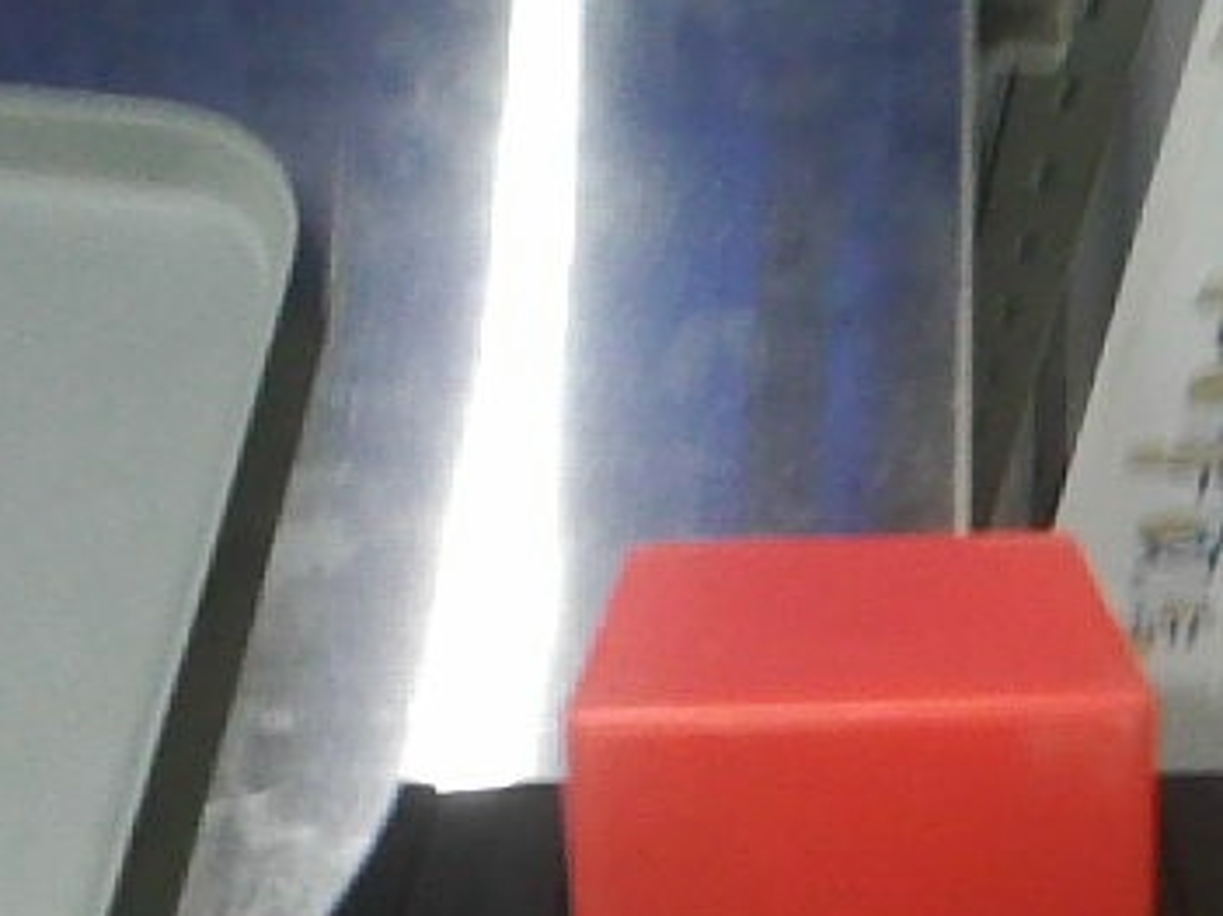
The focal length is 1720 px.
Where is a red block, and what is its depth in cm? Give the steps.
Location: (865, 781)
Opposite edges: (573, 882), (1155, 882)
Size in pixels = 1155 − 573 = 582 px
Physical size ≈ 3.3 cm
Distance = focal length × physical size ÷ size in pixels = 1720 × 3.3 ÷ 582 = 9.8 cm
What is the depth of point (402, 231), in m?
0.36
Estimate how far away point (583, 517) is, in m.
0.33
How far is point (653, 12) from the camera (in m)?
0.40
